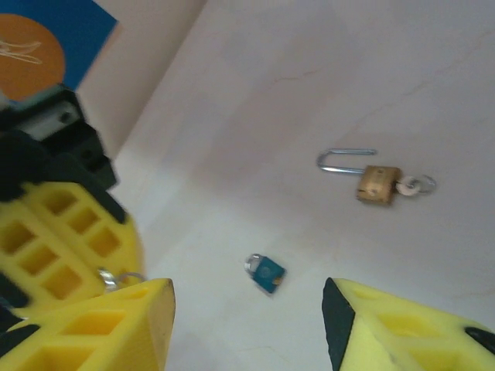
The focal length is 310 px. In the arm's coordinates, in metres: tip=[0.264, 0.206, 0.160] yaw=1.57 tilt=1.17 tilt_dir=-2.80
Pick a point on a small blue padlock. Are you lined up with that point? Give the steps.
Small blue padlock: pixel (265, 272)
Going straight down, the gripper lands at: (399, 340)
Gap right in the image ≈ -0.096 m
Gap up in the image ≈ 0.061 m
Image right, in the arm's axes = (cos(yaw), sin(yaw)) = (cos(1.57), sin(1.57)) = (0.001, 1.000)
Image up, in the arm's axes = (-sin(yaw), cos(yaw)) = (-1.000, 0.001)
Move = gap right × image right + gap up × image up = -0.096 × (0.001, 1.000) + 0.061 × (-1.000, 0.001) = (-0.061, -0.096) m
Goal = tip + move = (0.264, 0.206) + (-0.061, -0.096) = (0.203, 0.110) m
Distance to move = √((-0.061)² + (-0.096)²) = 0.114 m
Lined up (within 0.02 m)? 0.114 ≥ 0.02, so no
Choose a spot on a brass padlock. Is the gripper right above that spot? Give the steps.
Brass padlock: pixel (379, 179)
Going straight down, the gripper lands at: (399, 340)
Gap right in the image ≈ 0.018 m, after correcting for the viewing angle (in raw pixels, the point is left of the landing spot)
Gap up in the image ≈ 0.109 m
Image right, in the arm's axes = (cos(yaw), sin(yaw)) = (cos(1.57), sin(1.57)) = (0.001, 1.000)
Image up, in the arm's axes = (-sin(yaw), cos(yaw)) = (-1.000, 0.001)
Move = gap right × image right + gap up × image up = 0.018 × (0.001, 1.000) + 0.109 × (-1.000, 0.001) = (-0.109, 0.018) m
Goal = tip + move = (0.264, 0.206) + (-0.109, 0.018) = (0.155, 0.224) m
Distance to move = √((-0.109)² + 0.018²) = 0.110 m
Lined up (within 0.02 m)? 0.110 ≥ 0.02, so no
